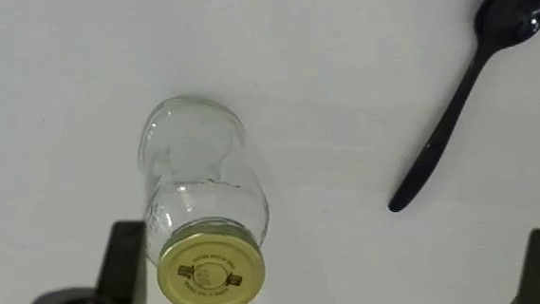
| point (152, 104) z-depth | 55.0 centimeters |
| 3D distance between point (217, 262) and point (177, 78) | 18.7 centimeters |
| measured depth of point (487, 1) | 54.3 centimeters |
